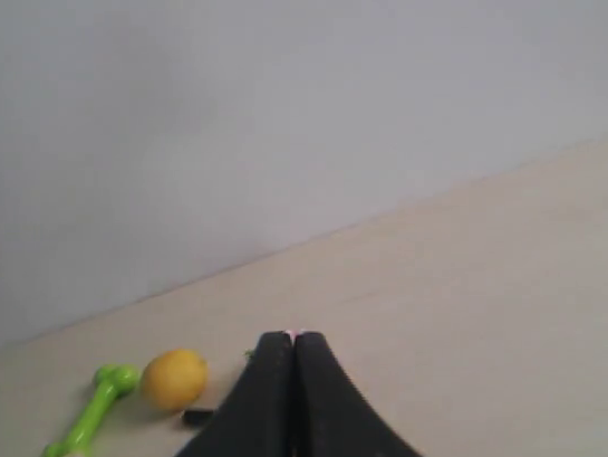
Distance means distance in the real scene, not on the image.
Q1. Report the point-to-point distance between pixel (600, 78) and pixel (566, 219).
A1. 178mm

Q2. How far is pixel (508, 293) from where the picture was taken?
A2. 534mm

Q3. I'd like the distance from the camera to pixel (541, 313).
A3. 502mm

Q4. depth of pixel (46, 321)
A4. 799mm

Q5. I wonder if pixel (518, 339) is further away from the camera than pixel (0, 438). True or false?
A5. false

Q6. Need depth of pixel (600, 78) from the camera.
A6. 633mm

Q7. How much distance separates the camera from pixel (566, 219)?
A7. 583mm

